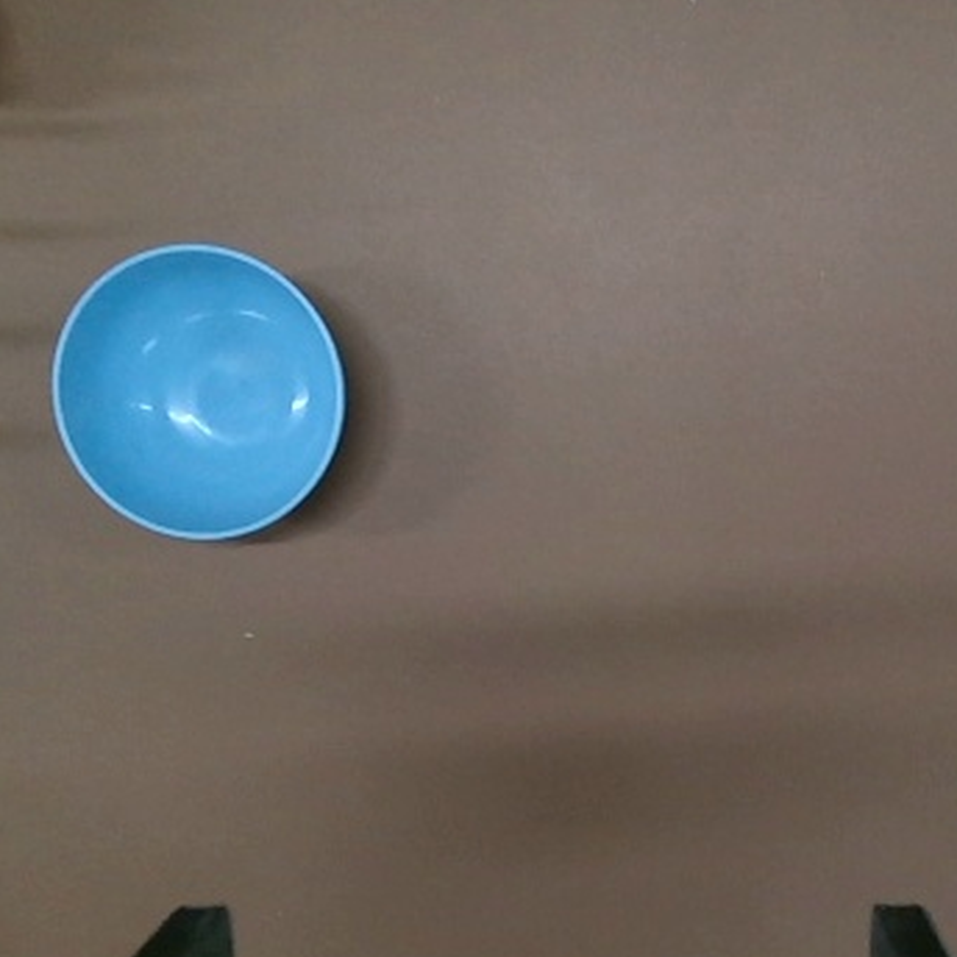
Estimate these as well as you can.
Does the blue bowl at 198,371 measure over 300 mm across? Return a boolean.

false

Is it left or right that the blue bowl at 198,371 needs to move in order to be horizontally centred in the image?

right

